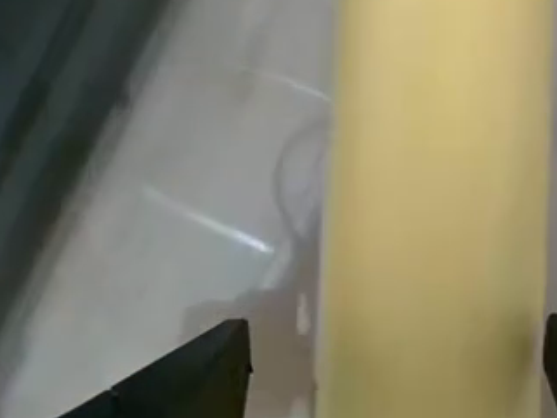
* **depth of the yellow bottle located at (x=434, y=179):** 0.115 metres
* **lens-to-spot at pixel (x=511, y=408) distance:** 0.114 metres
* **depth to the spot at pixel (x=434, y=366):** 0.112 metres
* **estimated depth of the spot at pixel (x=358, y=148):** 0.123 metres
* **the spot at pixel (x=441, y=361) z-depth:** 0.112 metres
* **distance the spot at pixel (x=511, y=408) to the yellow bottle located at (x=434, y=179):** 0.052 metres
* **the spot at pixel (x=368, y=254) z-depth:** 0.119 metres
